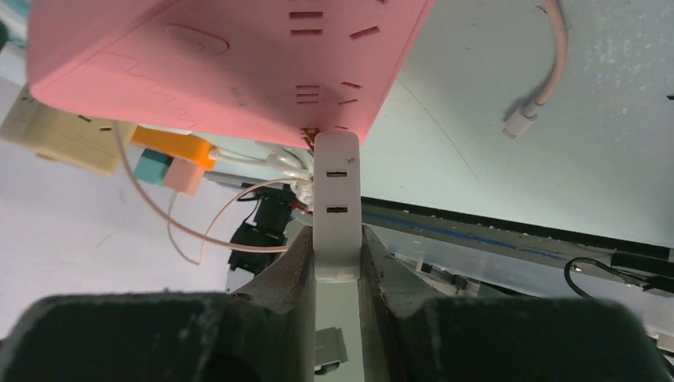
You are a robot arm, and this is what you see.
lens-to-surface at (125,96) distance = 11.0 cm
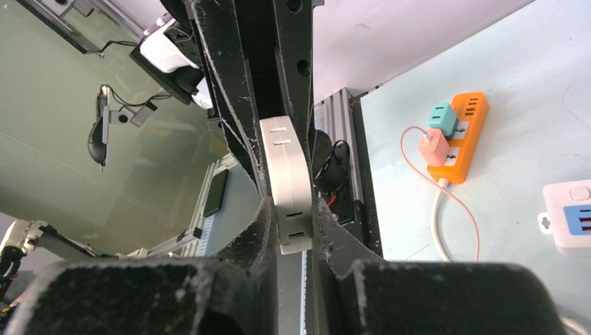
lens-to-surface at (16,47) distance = 117.0 cm
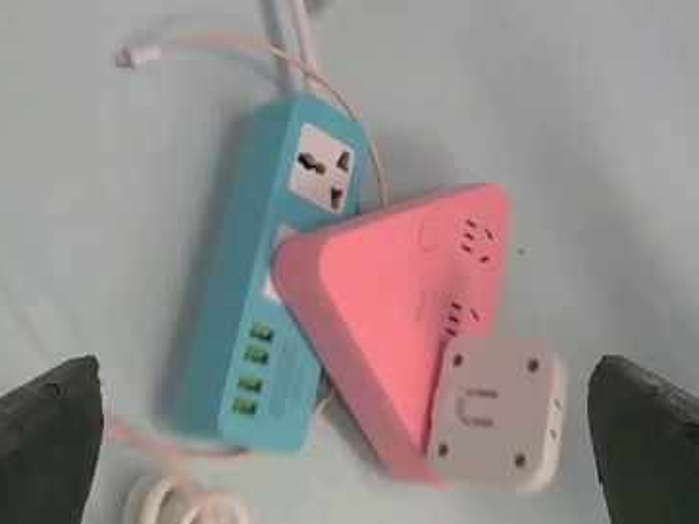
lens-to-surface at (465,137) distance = 45.1 cm
